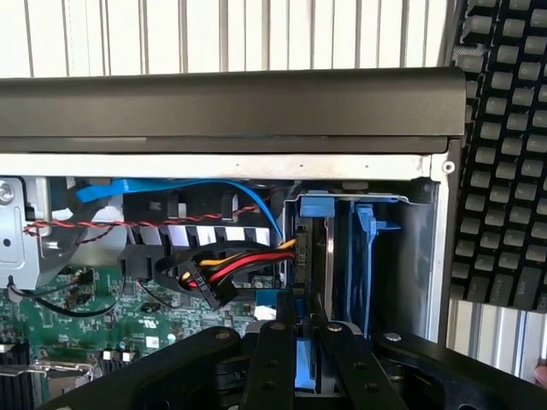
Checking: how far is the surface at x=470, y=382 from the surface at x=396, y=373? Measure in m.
0.022 meters

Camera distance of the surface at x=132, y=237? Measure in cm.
Close to 24.3 centimeters.

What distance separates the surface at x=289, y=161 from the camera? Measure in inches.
Roughly 5.9 inches from the viewpoint.

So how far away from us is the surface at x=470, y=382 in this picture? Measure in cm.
Approximately 7.9 centimeters.

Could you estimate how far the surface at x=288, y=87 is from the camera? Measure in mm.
Roughly 144 millimeters from the viewpoint.

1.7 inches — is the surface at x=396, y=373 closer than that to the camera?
No.

